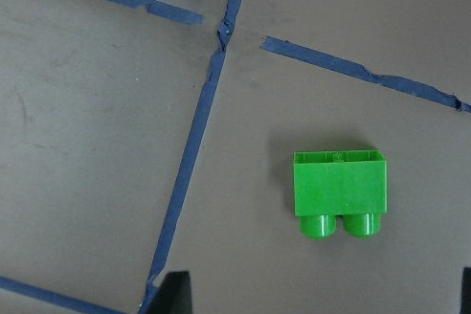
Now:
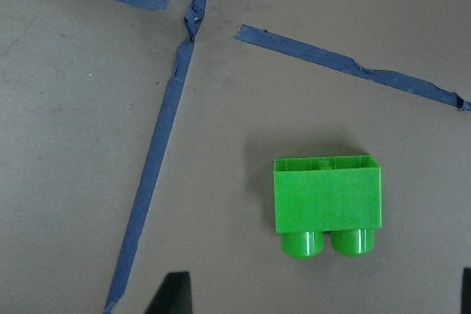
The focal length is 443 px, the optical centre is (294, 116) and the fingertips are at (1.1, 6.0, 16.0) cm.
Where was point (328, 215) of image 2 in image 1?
[341, 201]
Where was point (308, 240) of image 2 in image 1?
[323, 223]
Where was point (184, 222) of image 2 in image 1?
[216, 206]
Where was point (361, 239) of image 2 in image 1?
[369, 223]
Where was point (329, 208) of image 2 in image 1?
[341, 195]
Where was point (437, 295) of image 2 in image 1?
[436, 273]
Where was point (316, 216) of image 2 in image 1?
[330, 202]
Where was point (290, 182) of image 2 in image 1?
[308, 172]
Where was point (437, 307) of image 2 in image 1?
[437, 285]
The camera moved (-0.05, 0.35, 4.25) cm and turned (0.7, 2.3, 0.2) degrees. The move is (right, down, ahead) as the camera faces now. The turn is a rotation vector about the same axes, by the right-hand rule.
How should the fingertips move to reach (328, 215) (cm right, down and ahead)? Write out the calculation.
In image 1: (341, 201)
Lens distortion: small
Without the rotation = (341, 201) rotated by (-0.7, -2.3, -0.2) degrees = (323, 206)
Shift in y = 206 - 215 = -9 px, too small to triangulate
Depth ≈ 25.7 cm
Right of the camera = (x - centre x) × depth / focal length = (328 - 294) × 25.7 / 443 = 2.0 cm
Down from the camera = (y - centre y) × depth / focal length = (215 - 116) × 25.7 / 443 = 5.7 cm
Offset = (right, down, depth) - fingertips = (2.0, 5.7, 25.7) - (1.1, 6.0, 16.0) = (0.9, -0.3, 9.7) cm
Between the fingers? no
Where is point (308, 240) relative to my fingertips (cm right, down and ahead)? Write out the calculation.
In image 1: (323, 223)
Lens distortion: small
Without the rotation = (323, 223) rotated by (-0.7, -2.3, -0.2) degrees = (306, 228)
Shift in y = 228 - 240 = -12 px
Pixels from centre = 228 - 116 = 112 px
Depth = (focal length × move down - pixels from centre × move ahead) / shift = (443 × 0.35 - 112 × 4.25) / (-12) = (155.05 - 476) / (-12) = -320.95 / (-12) = 26.7 cm
Right of the camera = (x - centre x) × depth / focal length = (308 - 294) × 26.7 / 443 = 0.8 cm
Down from the camera = (y - centre y) × depth / focal length = (240 - 116) × 26.7 / 443 = 7.5 cm
Offset = (right, down, depth) - fingertips = (0.8, 7.5, 26.7) - (1.1, 6.0, 16.0) = (-0.3, 1.5, 10.7) cm
Between the fingers? no
